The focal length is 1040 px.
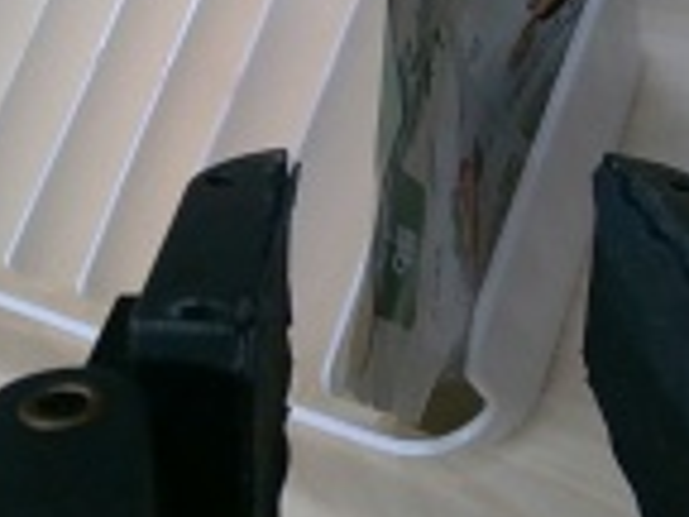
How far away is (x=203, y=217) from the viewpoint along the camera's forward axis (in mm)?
88

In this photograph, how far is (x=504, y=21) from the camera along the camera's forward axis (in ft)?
0.62

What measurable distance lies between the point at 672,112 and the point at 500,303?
113 mm

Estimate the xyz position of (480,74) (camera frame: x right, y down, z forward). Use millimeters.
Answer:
(25, -34, 188)

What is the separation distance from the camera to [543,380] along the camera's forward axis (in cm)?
27.8

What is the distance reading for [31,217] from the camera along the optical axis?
0.895 ft

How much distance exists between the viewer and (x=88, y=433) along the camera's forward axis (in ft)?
0.22

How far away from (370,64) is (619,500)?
0.12 m

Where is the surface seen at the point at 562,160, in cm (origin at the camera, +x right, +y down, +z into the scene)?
(4.5, -2.1, 21.7)

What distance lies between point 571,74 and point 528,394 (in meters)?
0.09

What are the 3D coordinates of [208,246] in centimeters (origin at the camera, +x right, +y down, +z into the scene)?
(-1.1, -0.1, 8.3)

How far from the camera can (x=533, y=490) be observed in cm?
27.3

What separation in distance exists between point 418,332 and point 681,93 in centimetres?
15.5

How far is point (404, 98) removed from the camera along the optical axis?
0.15 metres

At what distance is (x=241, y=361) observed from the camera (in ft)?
0.24

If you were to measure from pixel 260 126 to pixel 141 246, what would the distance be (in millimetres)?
43

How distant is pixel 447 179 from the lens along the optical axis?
172 millimetres
